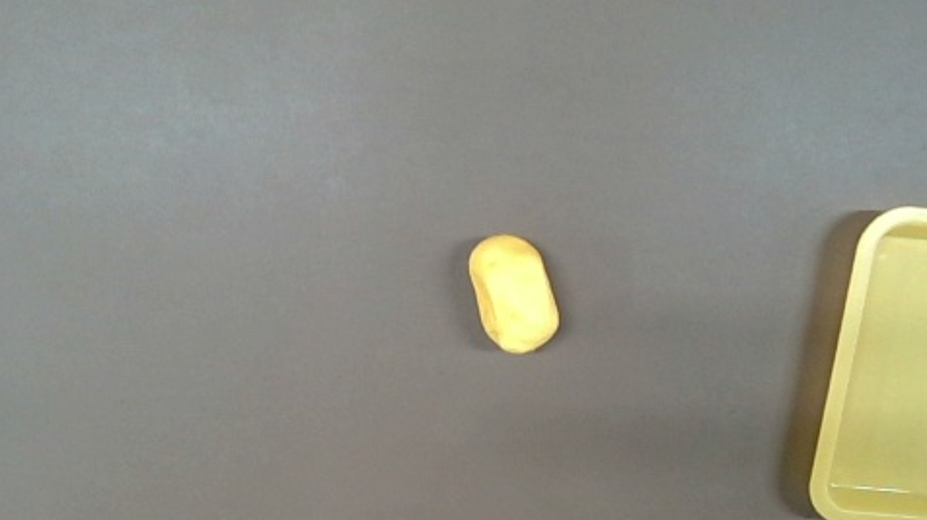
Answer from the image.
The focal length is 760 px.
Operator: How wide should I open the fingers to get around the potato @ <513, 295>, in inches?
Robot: That'd be about 2.4 inches.
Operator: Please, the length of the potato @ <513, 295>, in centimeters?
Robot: Around 9.3 centimeters, longest side.
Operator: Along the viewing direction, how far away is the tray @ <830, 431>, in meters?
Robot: About 0.605 meters from the camera.
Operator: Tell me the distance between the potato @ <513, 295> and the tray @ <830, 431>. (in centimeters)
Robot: About 28.7 centimeters.
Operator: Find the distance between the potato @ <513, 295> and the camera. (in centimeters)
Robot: Maybe 55.3 centimeters.
